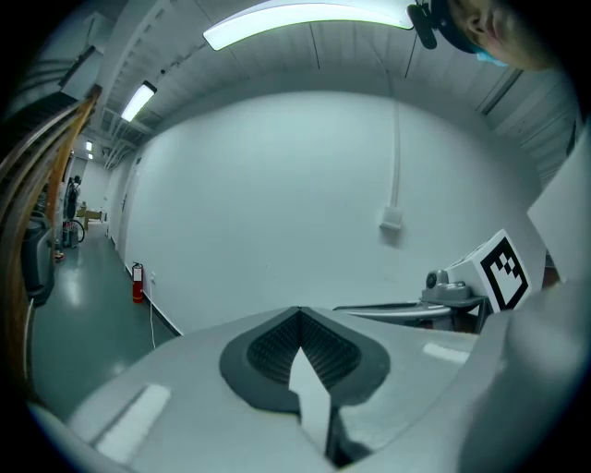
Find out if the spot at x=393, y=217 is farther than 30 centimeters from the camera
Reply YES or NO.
YES
